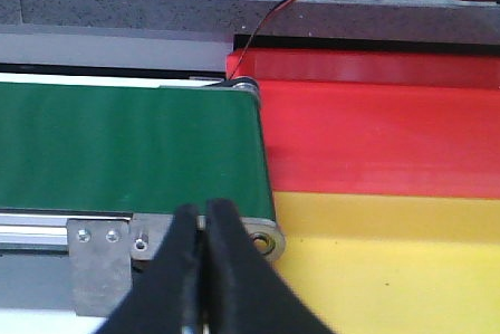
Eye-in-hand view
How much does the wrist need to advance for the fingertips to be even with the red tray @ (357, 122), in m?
0.39 m.
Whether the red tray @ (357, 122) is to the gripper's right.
Yep.
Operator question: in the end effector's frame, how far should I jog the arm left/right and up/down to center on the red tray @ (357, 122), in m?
0.14 m to the right, 0.14 m down.
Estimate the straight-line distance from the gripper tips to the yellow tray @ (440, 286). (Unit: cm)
28 cm.
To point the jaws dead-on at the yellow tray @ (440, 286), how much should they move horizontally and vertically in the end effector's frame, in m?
0.14 m to the right, 0.16 m down.
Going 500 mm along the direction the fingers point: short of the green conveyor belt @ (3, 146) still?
Nope.
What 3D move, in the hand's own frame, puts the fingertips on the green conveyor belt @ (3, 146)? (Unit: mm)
127 mm to the left, 80 mm down, 212 mm forward.
